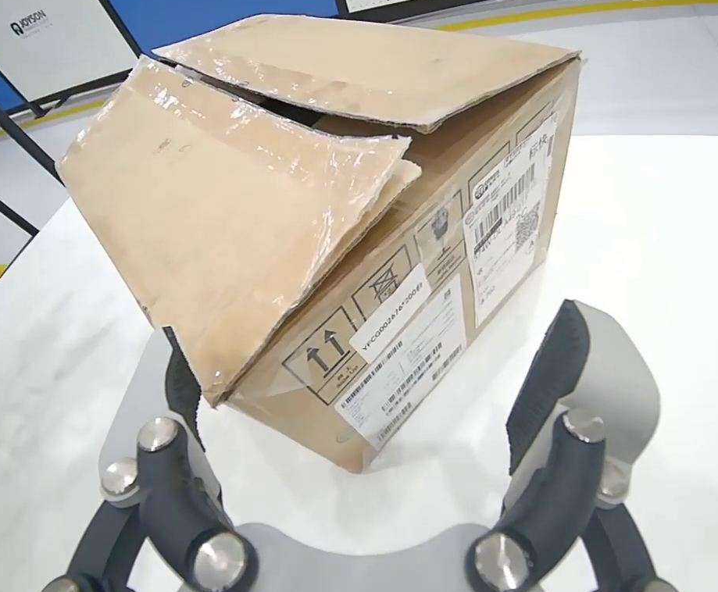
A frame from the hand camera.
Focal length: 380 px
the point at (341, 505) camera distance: 0.265 m
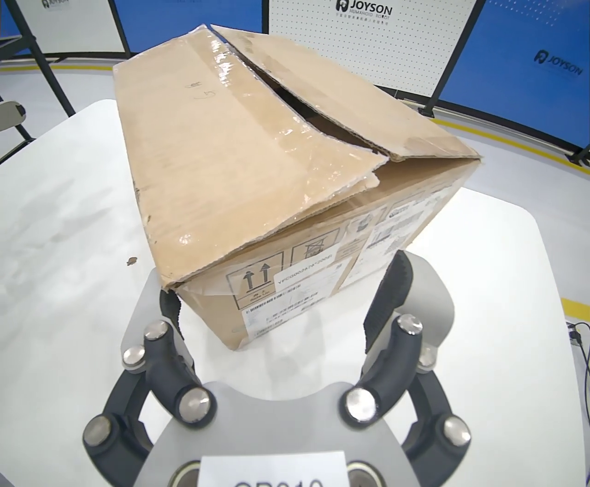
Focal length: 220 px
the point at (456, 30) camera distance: 1.414 m
